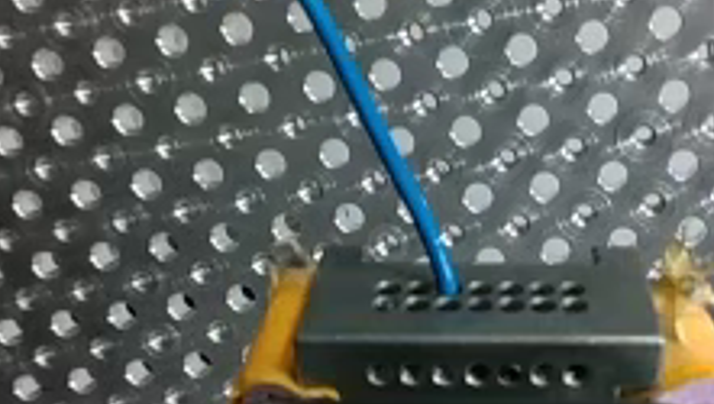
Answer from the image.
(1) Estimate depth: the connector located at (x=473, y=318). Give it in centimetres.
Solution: The camera is 12.0 centimetres from the connector located at (x=473, y=318).
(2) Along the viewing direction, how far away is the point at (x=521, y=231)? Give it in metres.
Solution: The point at (x=521, y=231) sits about 0.281 metres away.
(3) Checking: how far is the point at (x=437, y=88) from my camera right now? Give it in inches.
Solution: That's 10.9 inches.
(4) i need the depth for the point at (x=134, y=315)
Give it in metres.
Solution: About 0.319 metres.
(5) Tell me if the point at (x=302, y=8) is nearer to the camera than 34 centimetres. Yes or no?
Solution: yes
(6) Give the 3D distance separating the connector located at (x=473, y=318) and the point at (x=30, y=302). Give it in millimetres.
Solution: It comes to 239 millimetres.
